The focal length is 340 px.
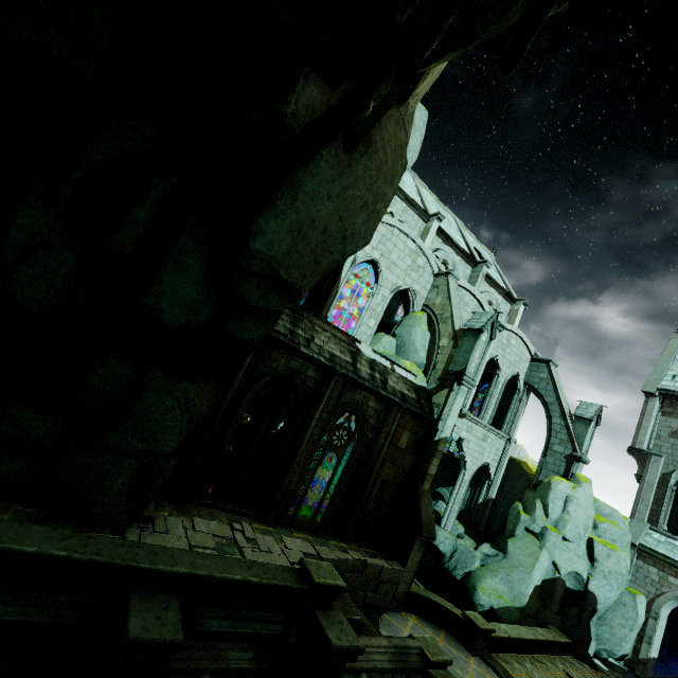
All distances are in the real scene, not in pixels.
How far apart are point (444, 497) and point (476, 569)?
6.77m

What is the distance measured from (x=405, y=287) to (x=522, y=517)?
586 inches

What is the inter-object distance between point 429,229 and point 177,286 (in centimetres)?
1956

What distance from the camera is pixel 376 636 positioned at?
9.03 meters

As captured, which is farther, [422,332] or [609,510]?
[609,510]

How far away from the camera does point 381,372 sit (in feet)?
48.1

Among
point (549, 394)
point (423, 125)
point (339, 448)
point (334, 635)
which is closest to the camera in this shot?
point (334, 635)

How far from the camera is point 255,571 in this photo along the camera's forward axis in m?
7.31

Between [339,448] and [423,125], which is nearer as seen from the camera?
[339,448]

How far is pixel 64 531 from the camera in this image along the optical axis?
588cm

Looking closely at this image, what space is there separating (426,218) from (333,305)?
1146cm

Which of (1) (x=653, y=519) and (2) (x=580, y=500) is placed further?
(1) (x=653, y=519)

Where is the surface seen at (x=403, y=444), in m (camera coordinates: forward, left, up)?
(14.66, -2.77, -4.56)

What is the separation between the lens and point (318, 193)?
816cm

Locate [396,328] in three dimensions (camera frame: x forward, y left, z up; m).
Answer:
(19.00, -3.24, 0.56)

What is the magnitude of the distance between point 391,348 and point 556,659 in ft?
52.9

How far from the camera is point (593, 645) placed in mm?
17578

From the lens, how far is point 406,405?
1445 centimetres

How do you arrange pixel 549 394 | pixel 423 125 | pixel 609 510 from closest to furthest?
1. pixel 423 125
2. pixel 609 510
3. pixel 549 394

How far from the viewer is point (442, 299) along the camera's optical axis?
18.7 metres

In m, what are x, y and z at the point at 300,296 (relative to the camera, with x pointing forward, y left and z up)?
(9.59, 1.09, 1.21)

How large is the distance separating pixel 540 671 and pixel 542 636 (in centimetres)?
206

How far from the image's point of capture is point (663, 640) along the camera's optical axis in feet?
73.2
